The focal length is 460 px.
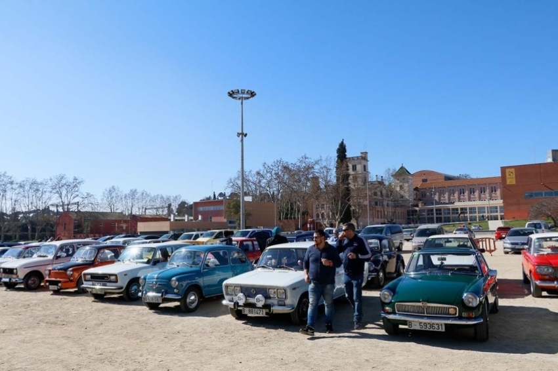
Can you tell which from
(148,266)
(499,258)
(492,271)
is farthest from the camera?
(499,258)

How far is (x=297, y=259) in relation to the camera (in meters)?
10.5

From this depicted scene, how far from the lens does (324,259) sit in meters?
8.48

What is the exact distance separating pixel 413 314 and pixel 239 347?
118 inches

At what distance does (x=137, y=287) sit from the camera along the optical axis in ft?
45.6

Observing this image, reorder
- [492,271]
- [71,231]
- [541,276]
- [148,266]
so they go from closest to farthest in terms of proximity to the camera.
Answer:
[492,271] < [541,276] < [148,266] < [71,231]

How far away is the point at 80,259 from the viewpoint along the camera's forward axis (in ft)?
54.3

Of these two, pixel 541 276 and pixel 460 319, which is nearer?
pixel 460 319

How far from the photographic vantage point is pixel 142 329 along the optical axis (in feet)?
32.2

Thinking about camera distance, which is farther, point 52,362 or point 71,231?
point 71,231

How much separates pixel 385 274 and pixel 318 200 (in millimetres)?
52786

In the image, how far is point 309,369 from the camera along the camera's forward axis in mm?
6500

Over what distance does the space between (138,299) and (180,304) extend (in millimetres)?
3058

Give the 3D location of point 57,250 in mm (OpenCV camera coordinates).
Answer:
(-8643, 2522, 18062)

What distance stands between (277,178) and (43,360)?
70.7 metres

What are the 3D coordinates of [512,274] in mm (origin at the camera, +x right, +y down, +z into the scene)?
(8584, 3272, 17031)

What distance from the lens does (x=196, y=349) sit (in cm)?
795

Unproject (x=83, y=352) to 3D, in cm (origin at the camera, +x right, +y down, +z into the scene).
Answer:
(-338, 290, 802)

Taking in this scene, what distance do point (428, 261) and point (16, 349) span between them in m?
7.85

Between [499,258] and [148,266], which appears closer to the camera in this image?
[148,266]

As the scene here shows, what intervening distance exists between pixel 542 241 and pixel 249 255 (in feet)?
33.0

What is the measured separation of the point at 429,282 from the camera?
816cm

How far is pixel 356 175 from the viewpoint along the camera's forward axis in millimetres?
74875
